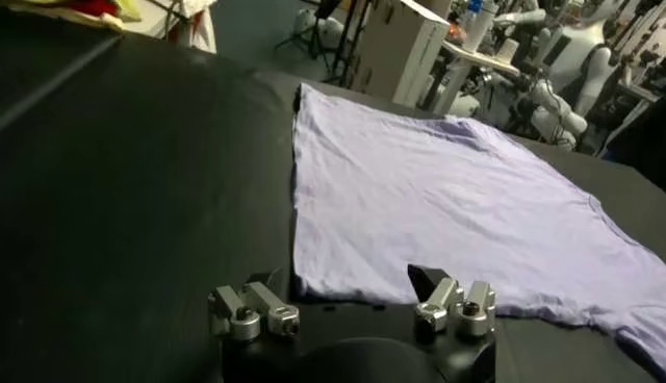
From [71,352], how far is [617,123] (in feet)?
14.328

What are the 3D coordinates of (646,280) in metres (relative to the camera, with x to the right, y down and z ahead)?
(0.425, 0.119, 0.459)

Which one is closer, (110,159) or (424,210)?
(110,159)

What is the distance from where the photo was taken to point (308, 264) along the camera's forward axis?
29.4 cm

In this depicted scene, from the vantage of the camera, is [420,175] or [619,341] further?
[420,175]

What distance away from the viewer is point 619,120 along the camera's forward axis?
3.303 meters

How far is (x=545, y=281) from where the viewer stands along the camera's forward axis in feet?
1.264

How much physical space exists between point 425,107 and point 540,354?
2459mm

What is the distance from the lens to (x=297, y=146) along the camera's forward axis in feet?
1.460

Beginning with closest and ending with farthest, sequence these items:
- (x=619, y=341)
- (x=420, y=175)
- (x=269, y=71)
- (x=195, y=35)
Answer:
(x=619, y=341) < (x=420, y=175) < (x=269, y=71) < (x=195, y=35)

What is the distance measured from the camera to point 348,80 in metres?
2.056

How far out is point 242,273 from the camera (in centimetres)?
27.7

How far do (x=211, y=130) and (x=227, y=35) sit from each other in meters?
3.038

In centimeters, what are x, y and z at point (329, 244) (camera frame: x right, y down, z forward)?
(-0.4, 4.8, 31.9)

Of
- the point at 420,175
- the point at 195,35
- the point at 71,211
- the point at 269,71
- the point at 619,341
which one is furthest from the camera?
the point at 195,35

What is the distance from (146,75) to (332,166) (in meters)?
0.291

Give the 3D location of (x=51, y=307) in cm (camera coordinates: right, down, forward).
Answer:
(-17.8, 7.3, 21.4)

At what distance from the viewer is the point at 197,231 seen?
0.968ft

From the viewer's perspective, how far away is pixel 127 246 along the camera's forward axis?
0.263 meters

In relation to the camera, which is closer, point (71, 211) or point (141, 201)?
point (71, 211)

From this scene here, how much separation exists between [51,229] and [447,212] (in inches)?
15.79

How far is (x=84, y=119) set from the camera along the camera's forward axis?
0.363 meters

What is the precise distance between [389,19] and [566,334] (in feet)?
5.001
